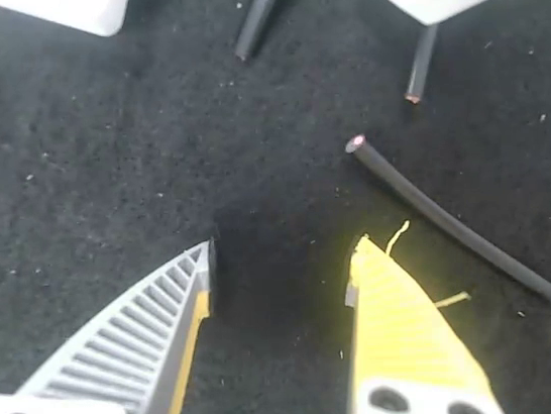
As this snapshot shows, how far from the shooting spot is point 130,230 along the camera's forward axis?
0.390ft

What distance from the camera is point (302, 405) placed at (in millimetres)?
138

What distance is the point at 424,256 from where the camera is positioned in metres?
0.130

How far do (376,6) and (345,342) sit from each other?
9.0cm

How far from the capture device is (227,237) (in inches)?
4.81

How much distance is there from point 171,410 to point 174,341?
1.2cm

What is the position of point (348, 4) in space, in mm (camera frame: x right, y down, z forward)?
(18, -49, 111)

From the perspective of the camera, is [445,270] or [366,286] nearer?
[366,286]

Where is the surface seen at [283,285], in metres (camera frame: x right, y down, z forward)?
(0.002, 0.021, 0.127)

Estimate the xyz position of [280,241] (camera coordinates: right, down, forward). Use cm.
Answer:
(0.1, 0.9, 12.4)

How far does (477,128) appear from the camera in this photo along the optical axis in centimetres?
12.3

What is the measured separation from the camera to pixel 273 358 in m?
0.133

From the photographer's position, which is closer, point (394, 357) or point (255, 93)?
point (394, 357)

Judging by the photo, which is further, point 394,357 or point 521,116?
point 521,116

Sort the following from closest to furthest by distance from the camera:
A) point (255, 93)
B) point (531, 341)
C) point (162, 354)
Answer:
point (162, 354) < point (255, 93) < point (531, 341)

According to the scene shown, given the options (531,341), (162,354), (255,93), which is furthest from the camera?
(531,341)

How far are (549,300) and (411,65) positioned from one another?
0.265 ft

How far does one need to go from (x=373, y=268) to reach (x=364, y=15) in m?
0.061

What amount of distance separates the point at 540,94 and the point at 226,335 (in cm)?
10.6

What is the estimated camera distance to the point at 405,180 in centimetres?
12.4

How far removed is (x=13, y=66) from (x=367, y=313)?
9.9 centimetres

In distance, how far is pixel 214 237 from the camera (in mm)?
122

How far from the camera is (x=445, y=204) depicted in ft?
0.416
